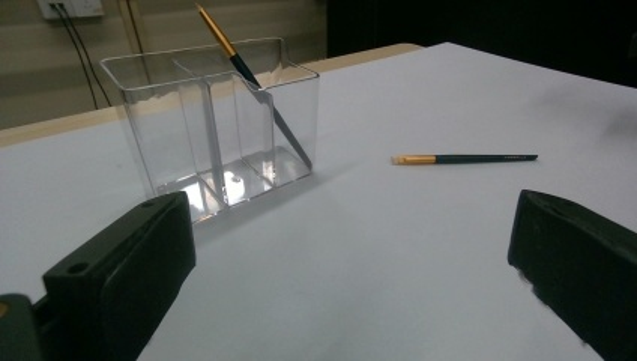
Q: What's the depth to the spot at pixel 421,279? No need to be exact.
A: 0.20 meters
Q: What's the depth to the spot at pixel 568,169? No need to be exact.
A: 0.31 meters
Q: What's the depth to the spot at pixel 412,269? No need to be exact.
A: 0.21 meters
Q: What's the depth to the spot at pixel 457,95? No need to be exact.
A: 0.45 meters
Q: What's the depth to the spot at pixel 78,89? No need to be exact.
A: 1.20 meters
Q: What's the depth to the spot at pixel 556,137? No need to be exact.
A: 0.36 meters
